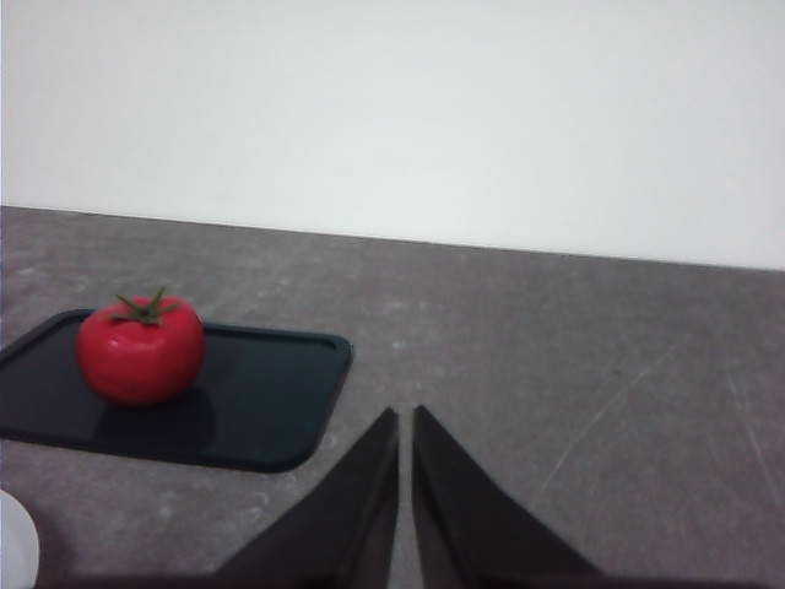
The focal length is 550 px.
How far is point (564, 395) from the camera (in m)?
0.44
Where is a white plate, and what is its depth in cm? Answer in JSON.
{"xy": [17, 528], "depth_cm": 28.3}
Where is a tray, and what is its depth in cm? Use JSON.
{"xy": [254, 411], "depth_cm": 39.1}
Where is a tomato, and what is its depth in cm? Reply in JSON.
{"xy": [140, 346], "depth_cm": 36.1}
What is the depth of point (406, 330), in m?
0.52
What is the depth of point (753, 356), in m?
0.51
